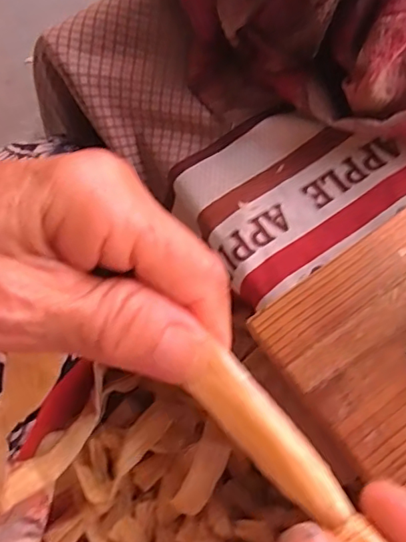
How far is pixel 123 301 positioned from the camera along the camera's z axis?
0.470 ft

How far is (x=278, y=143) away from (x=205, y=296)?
0.514 ft

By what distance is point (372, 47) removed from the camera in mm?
223

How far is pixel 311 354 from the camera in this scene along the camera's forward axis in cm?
21.5

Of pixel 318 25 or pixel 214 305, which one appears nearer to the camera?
pixel 214 305

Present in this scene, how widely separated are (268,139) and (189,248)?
15.4cm

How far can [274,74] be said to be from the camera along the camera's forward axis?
0.278 m

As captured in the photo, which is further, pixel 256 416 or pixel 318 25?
pixel 318 25

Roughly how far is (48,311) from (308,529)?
85 mm

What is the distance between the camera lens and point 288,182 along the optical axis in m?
0.276

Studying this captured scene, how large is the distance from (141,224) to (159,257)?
0.010 m

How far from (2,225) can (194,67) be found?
188 mm

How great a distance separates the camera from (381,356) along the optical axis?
21.0 cm

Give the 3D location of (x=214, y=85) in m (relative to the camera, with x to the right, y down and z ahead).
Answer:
(0.007, -0.104, 0.287)

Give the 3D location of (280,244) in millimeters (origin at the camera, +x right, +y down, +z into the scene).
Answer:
(41, -14, 269)

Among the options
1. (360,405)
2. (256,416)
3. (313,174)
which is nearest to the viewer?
(256,416)

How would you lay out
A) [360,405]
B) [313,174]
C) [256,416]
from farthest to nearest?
[313,174] → [360,405] → [256,416]

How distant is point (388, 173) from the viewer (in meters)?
0.271

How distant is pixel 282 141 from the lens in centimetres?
27.9

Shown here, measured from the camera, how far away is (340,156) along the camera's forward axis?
276 millimetres

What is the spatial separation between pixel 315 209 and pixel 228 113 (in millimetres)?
69

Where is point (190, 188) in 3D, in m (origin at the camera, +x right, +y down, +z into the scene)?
(-0.006, -0.045, 0.281)
